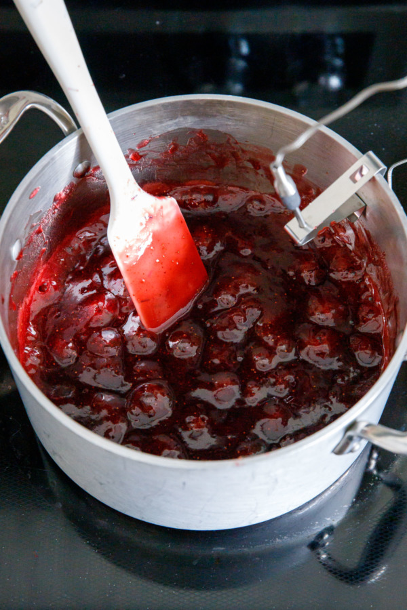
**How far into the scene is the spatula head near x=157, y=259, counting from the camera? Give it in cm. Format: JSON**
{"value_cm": 57.3}

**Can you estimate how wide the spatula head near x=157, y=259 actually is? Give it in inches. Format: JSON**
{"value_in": 1.8}

